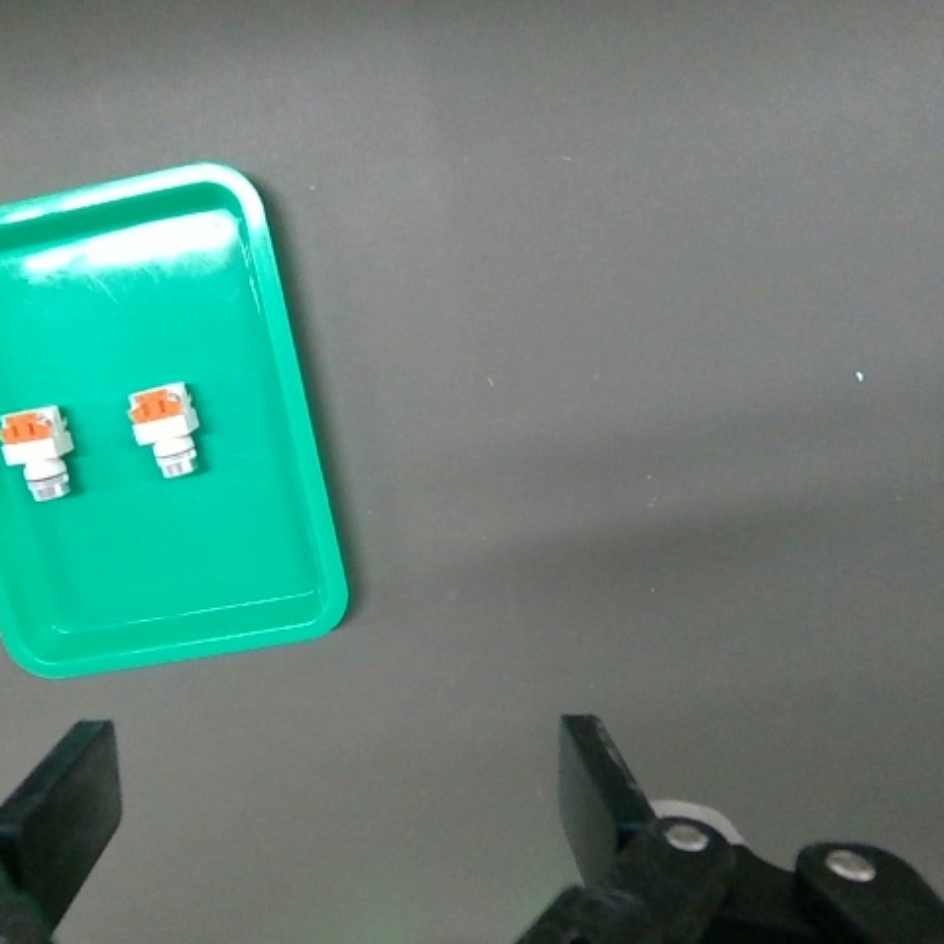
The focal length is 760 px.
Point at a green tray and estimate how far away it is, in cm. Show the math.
Pixel: (75, 299)
Edges: (62, 194), (164, 661)
Span in the image = √((164 - 62)² + (661 - 194)²) = 478 px
True span ≈ 33.2 cm
Distance = focal length · true span / span in the image = 760 · 33.2 / 478 = 52.8 cm
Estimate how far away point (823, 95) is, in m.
0.475
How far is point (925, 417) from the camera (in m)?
0.521
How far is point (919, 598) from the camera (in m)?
0.555
